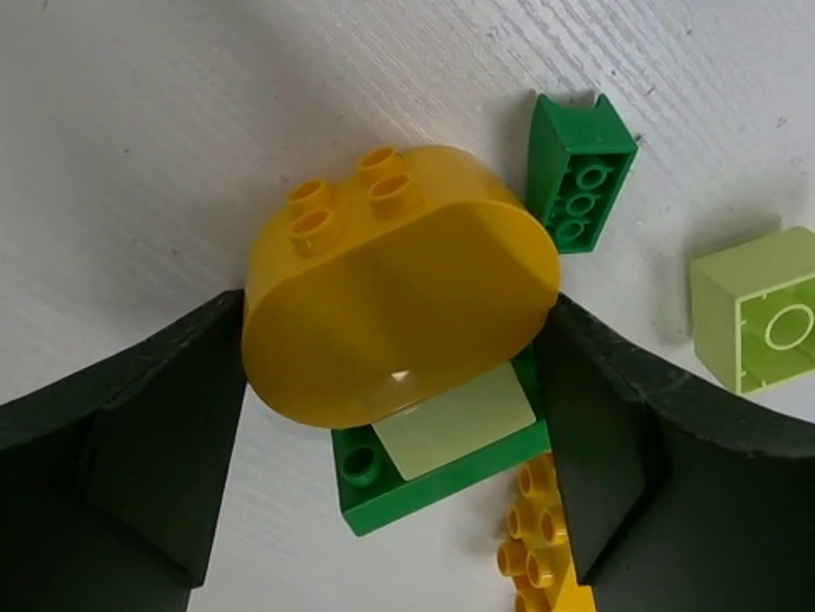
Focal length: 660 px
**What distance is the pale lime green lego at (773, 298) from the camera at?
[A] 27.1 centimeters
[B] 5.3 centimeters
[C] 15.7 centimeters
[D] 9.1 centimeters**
C

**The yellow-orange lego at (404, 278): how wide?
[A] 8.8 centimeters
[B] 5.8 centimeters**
B

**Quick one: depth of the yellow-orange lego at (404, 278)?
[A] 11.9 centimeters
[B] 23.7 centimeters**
A

